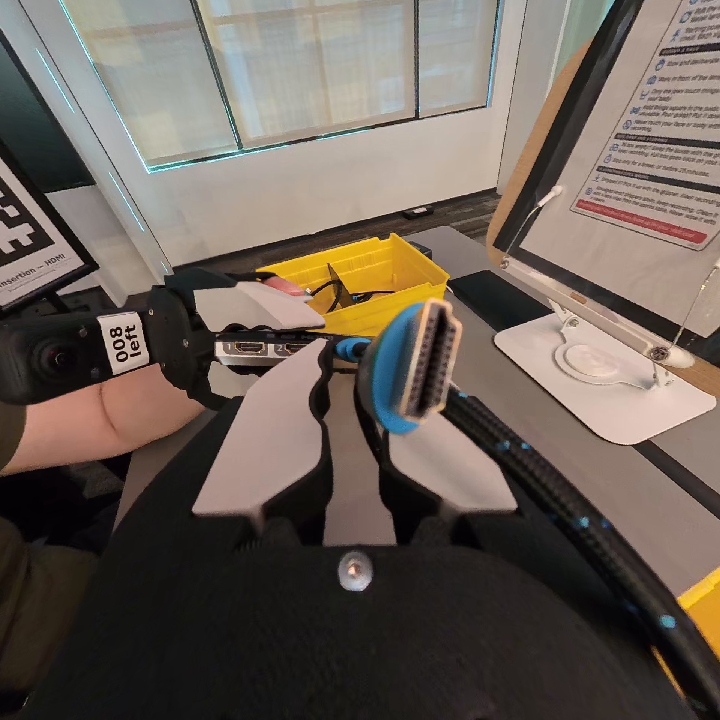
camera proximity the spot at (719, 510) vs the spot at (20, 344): The spot at (20, 344)
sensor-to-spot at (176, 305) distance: 19.8 cm
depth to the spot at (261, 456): 7.5 cm
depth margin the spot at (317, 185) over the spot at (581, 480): 233.6 cm
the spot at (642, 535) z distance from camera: 27.8 cm
